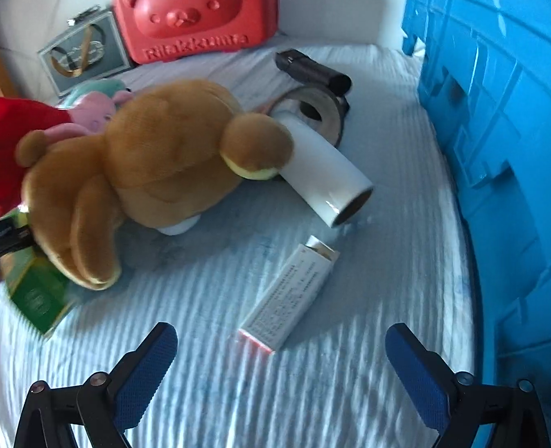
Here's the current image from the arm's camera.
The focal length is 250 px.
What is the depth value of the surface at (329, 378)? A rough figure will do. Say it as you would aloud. Fourteen centimetres.
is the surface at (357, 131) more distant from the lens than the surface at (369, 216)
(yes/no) Yes.
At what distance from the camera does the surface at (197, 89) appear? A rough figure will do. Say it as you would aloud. Twelve centimetres.
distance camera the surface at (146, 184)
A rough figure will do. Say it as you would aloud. Twelve centimetres.
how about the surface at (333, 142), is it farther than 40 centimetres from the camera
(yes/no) No.
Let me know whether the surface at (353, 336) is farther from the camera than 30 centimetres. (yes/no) No.
